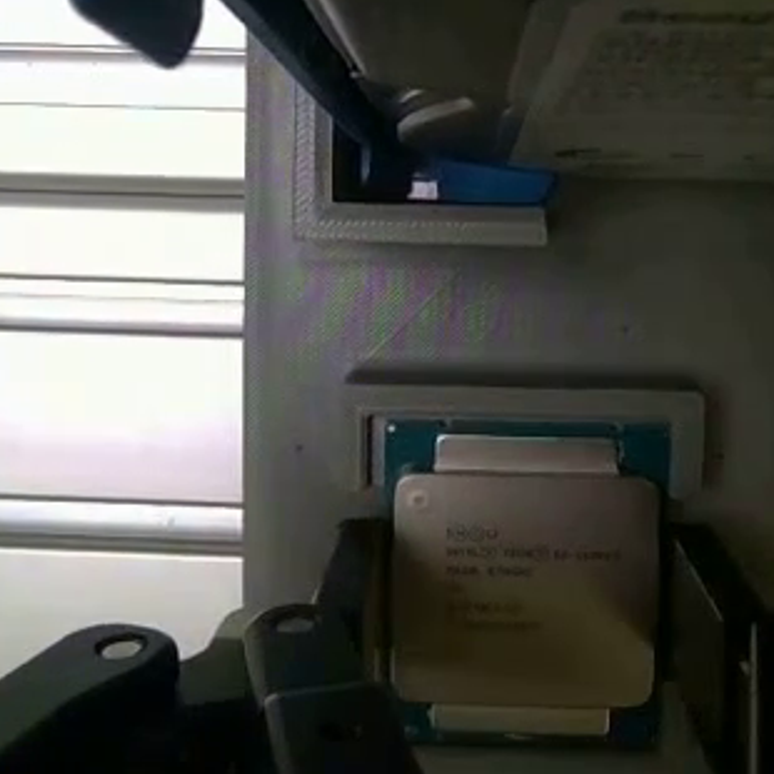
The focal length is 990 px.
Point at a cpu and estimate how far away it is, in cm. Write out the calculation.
Position in the image: (525, 592)
Edges: (534, 420), (534, 745)
Apparent size = 745 - 420 = 325 px
Actual size ≈ 5.2 cm
Depth = focal length · actual size / apparent size = 990 · 5.2 / 325 = 15.8 cm
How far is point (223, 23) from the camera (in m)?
0.17
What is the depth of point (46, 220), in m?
0.17
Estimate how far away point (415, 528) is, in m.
0.15
